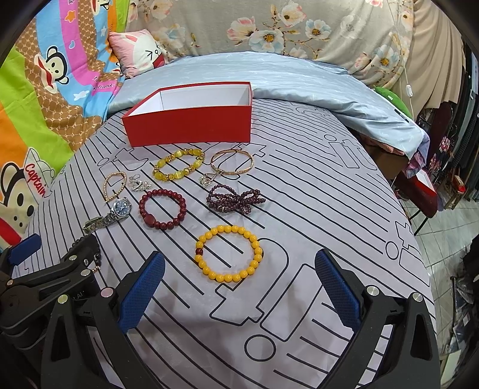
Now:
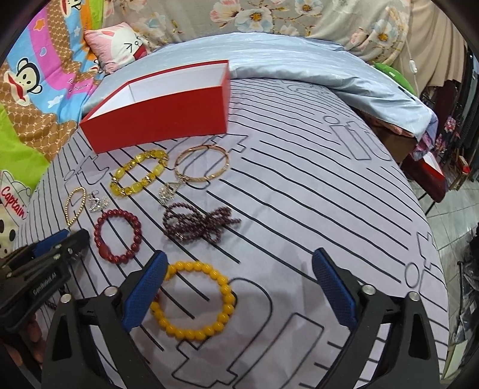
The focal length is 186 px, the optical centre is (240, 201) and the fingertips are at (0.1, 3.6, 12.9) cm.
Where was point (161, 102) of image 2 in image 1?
[194, 112]
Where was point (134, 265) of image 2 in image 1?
[179, 230]
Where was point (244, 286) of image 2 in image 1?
[268, 243]
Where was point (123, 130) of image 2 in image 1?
[158, 130]
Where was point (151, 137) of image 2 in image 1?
[185, 139]
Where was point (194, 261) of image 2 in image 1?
[231, 226]
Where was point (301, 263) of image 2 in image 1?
[307, 231]
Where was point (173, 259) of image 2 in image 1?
[214, 225]
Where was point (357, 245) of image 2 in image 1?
[347, 223]
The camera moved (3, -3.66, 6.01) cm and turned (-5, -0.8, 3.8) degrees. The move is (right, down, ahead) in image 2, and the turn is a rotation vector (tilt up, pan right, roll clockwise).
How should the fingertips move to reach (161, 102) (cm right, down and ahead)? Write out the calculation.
In image 1: (194, 112)
Lens distortion: too large to triangulate
Depth by eye ≈ 18.1 cm
Right of the camera ≈ -9.2 cm
Down from the camera ≈ -11.6 cm
Offset = (right, down, depth) - fingertips = (-9.2, -11.6, 18.1) - (0.1, 3.6, 12.9) = (-9.3, -15.2, 5.2) cm
Is that point where the fingertips would close? no
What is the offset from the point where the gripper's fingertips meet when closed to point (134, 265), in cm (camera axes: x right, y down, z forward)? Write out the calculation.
In image 1: (179, 230)
Lens distortion: too large to triangulate
Depth by eye ≈ 13.5 cm
Right of the camera ≈ -9.1 cm
Down from the camera ≈ 5.6 cm
Offset = (right, down, depth) - fingertips = (-9.1, 5.6, 13.5) - (0.1, 3.6, 12.9) = (-9.2, 2.0, 0.6) cm
Is that point where the fingertips would close? no
